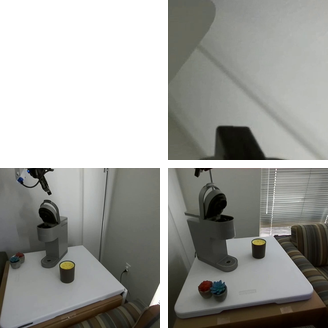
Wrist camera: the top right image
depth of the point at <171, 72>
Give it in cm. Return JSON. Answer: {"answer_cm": 35.0}
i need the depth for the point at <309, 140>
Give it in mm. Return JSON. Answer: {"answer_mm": 648}
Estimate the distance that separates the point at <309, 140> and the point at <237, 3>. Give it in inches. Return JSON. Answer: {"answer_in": 10.5}
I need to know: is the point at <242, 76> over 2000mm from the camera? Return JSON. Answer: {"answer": false}
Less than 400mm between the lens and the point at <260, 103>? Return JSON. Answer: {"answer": false}
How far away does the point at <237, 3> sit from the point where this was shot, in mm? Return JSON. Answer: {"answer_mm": 680}
